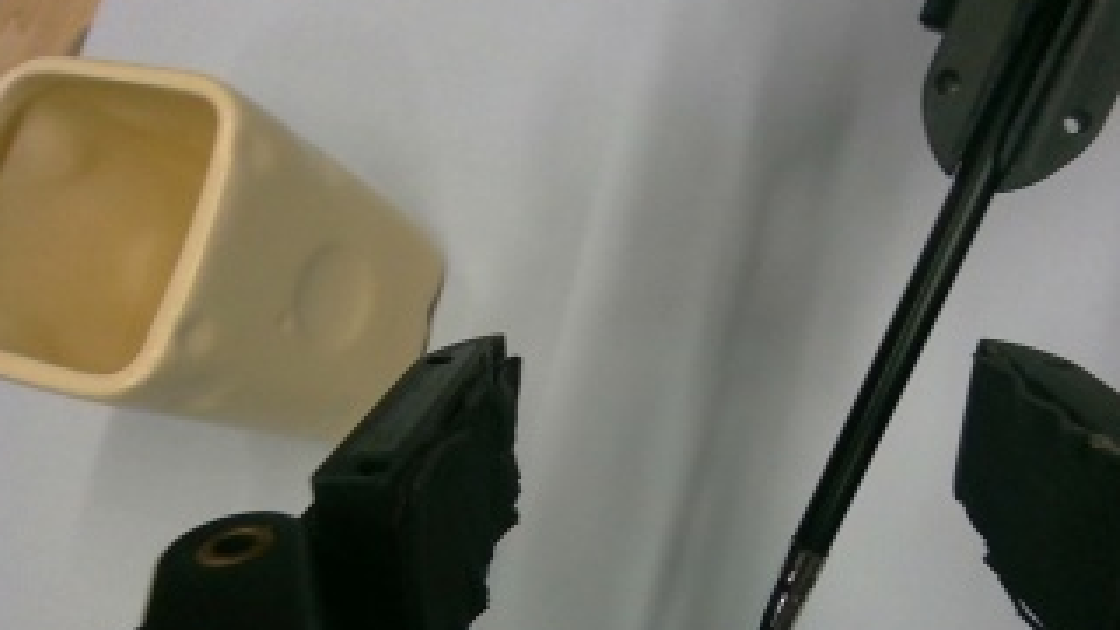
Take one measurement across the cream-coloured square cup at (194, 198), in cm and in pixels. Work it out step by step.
True span ≈ 7.9 cm
Edge pixels: (153, 407), (218, 81)
Span in the image = √((218 − 153)² + (407 − 81)²) = 332 px
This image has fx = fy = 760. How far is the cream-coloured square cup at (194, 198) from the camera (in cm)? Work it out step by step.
Distance from the camera = focal length × true span / span in the image = 760 × 7.9 / 332 = 18.1 cm
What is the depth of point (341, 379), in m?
0.229
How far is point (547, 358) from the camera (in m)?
0.270
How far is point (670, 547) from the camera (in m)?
0.249
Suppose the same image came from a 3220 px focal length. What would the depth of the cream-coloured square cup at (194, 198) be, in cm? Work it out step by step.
Distance from the camera = focal length × true span / span in the image = 3220 × 7.9 / 332 = 76.6 cm
